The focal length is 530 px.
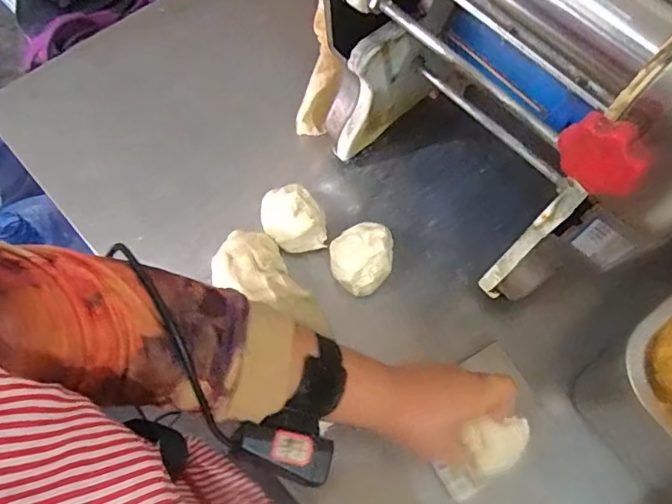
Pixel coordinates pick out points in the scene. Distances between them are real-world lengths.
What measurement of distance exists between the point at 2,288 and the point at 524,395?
44.2cm

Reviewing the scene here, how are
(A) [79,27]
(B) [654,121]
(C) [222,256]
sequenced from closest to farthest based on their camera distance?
(B) [654,121] < (C) [222,256] < (A) [79,27]

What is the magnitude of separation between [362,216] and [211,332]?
29.9 centimetres

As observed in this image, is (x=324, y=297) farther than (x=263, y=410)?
Yes

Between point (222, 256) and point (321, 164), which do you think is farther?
point (321, 164)

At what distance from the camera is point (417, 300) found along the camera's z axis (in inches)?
22.53

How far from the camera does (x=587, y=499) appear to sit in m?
0.491

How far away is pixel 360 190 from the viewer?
61.5cm

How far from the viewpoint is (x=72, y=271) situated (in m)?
0.292

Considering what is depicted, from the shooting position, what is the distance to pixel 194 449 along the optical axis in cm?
43.9

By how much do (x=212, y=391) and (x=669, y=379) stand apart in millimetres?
337

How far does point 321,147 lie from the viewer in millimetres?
638

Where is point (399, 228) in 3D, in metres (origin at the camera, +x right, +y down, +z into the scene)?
(0.071, -0.026, 0.595)

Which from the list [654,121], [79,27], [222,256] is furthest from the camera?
[79,27]

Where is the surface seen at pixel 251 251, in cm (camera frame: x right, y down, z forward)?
(-8.3, 0.0, 52.4)

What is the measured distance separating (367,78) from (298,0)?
0.873ft

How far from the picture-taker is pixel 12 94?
0.615 metres

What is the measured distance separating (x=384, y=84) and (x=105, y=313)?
34.7 centimetres

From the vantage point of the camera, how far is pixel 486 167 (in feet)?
2.067

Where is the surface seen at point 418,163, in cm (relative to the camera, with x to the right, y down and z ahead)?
(9.9, -10.6, 63.3)

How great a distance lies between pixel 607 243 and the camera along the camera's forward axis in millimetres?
361

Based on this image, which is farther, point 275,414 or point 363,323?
point 363,323

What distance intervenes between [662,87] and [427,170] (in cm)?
36.9
